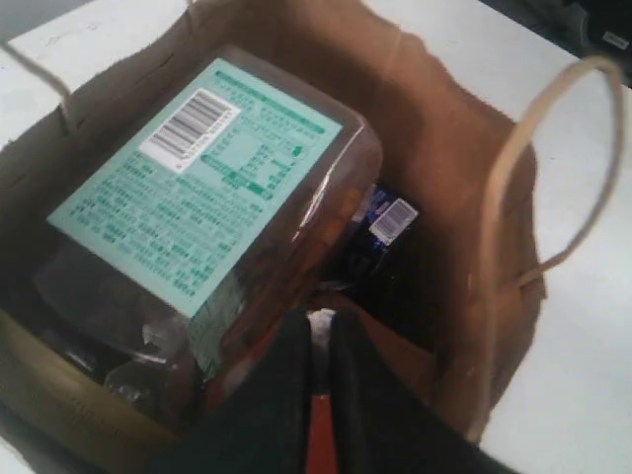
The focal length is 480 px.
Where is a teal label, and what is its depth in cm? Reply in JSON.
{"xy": [176, 206], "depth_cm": 14.0}
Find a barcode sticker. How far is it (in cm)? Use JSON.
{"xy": [204, 116], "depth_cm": 15.6}
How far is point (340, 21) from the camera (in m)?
0.206
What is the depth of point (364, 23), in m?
0.201
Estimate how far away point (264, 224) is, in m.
0.142
